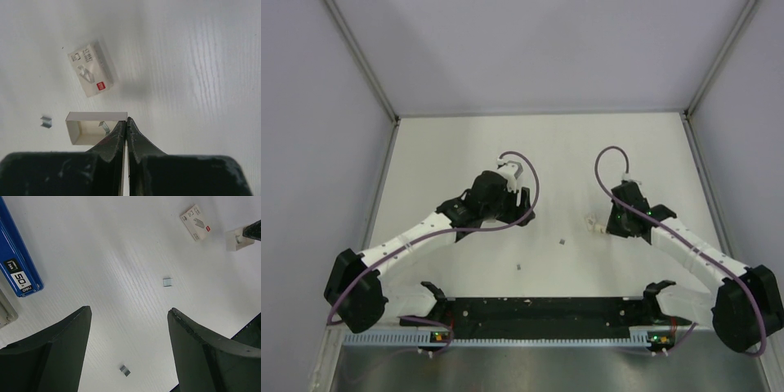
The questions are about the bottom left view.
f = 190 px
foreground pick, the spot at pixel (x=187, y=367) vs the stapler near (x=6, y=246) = spot at pixel (x=187, y=367)
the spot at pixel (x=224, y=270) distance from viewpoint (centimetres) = 35.0
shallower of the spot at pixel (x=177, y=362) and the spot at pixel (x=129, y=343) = spot at pixel (x=177, y=362)
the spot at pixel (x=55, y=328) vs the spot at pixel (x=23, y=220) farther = spot at pixel (x=23, y=220)
